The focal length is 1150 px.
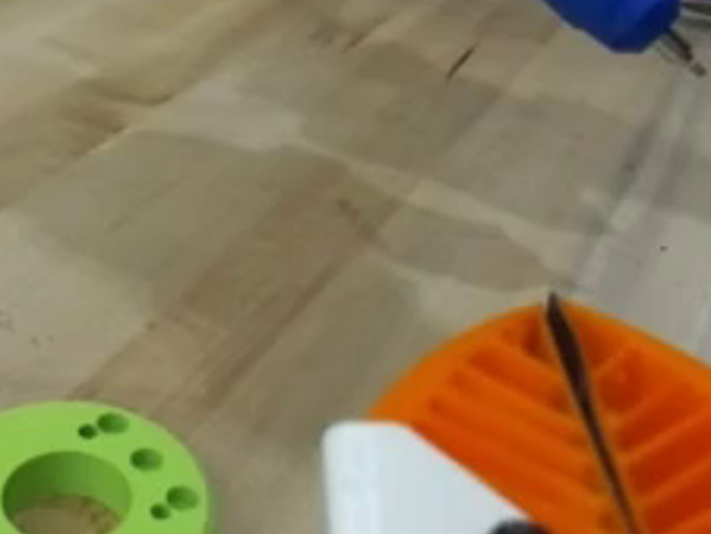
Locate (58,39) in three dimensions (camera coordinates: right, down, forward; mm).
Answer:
(-164, -125, 625)

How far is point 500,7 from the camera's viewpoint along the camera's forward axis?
77.6cm

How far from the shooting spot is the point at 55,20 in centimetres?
64.3

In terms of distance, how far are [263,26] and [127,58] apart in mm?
100

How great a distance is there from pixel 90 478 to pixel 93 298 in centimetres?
10.9

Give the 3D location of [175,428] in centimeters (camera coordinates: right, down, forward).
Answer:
(-6.3, 5.6, 39.5)

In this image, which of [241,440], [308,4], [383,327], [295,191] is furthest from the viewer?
[308,4]

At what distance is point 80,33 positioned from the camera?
0.634 m

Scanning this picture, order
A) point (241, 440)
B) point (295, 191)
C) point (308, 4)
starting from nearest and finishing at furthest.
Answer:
1. point (241, 440)
2. point (295, 191)
3. point (308, 4)

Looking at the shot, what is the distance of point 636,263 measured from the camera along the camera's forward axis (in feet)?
1.773

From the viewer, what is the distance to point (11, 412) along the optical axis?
0.358 m

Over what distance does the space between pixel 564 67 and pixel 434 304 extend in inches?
11.15

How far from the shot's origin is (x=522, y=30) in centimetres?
75.1

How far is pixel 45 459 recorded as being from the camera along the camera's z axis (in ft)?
1.139

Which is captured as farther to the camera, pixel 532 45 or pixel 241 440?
pixel 532 45

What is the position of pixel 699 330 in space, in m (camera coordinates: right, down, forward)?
(0.147, 0.027, 0.505)

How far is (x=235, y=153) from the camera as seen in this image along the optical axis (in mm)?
556

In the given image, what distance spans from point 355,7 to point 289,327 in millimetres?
337

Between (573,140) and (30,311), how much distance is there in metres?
0.326

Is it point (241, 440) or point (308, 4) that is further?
point (308, 4)

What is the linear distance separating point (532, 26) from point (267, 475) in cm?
46.0

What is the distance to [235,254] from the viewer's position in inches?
19.21
